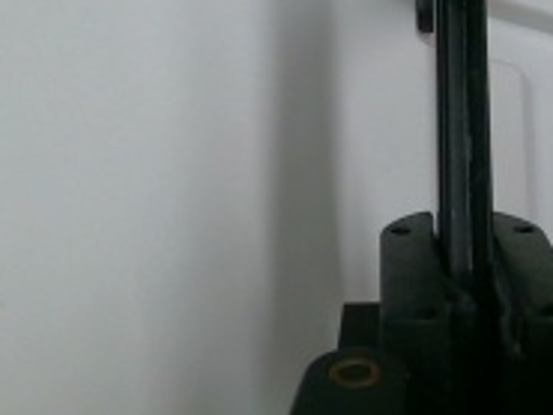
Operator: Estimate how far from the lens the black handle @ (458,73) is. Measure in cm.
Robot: 10.4 cm
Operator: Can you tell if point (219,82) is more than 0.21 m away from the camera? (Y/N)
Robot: Y
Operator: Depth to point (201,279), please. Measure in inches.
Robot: 11.5 in
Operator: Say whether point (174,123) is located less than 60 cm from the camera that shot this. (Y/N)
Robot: Y
